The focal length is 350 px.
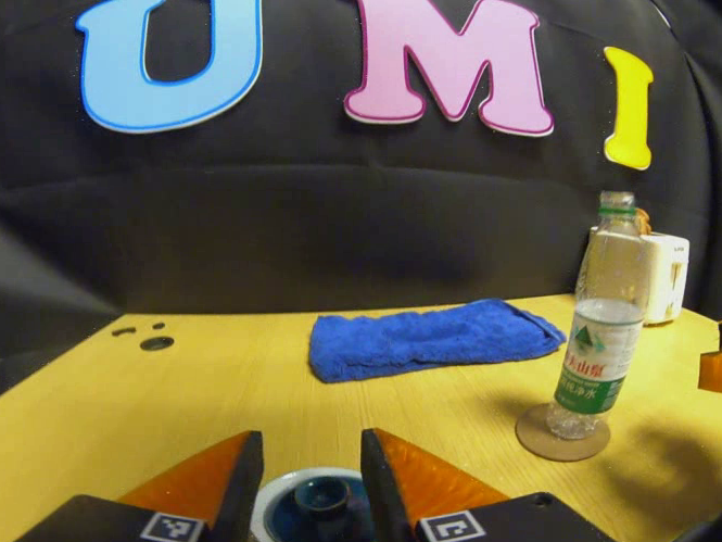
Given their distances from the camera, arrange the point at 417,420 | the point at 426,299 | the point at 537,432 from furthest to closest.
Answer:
1. the point at 426,299
2. the point at 417,420
3. the point at 537,432

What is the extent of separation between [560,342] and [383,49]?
50.2cm

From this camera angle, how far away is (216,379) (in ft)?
1.177

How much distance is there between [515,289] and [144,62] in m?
0.737

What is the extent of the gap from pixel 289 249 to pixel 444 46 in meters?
0.427

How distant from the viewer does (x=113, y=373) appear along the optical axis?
1.128 ft

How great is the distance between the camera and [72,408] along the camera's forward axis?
247 millimetres

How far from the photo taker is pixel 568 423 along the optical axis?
0.720 feet

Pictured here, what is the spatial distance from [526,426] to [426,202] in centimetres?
36.7

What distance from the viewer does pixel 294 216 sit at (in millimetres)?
487

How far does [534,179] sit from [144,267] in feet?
2.180

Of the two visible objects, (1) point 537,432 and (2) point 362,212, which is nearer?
(1) point 537,432

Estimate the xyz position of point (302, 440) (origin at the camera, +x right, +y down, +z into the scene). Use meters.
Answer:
(-0.045, 0.165, 0.262)

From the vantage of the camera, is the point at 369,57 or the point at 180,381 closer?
the point at 180,381

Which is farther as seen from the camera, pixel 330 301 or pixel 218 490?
pixel 330 301

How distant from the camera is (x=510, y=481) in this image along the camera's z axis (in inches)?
7.63

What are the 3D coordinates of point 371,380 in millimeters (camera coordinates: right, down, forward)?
(15, 137, 369)

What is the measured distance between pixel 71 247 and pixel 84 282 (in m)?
0.081

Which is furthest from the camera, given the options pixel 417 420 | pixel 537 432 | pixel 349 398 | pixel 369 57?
pixel 369 57

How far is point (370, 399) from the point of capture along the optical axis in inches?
12.99

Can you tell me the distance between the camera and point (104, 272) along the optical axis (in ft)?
1.566

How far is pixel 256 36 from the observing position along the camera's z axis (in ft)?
1.181

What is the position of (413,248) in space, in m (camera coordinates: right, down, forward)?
(0.082, -0.040, 0.535)
